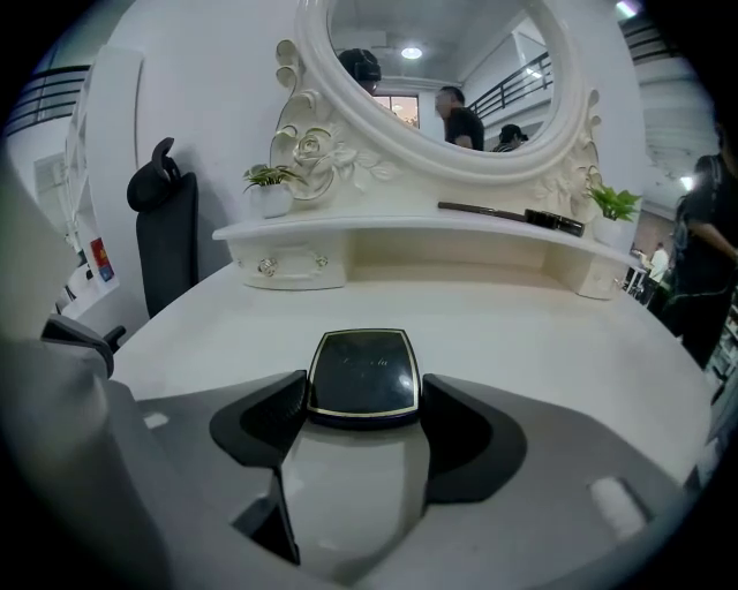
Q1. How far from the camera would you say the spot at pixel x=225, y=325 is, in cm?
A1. around 16.6cm

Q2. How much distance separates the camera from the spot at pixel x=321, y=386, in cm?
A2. around 9.1cm

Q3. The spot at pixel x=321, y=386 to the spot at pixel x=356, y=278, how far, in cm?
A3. around 17.2cm

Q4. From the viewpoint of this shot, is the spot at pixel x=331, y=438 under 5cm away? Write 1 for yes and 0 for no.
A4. 0

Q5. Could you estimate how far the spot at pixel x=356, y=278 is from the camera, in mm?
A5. around 246mm

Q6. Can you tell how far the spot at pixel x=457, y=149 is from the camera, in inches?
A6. around 7.7in

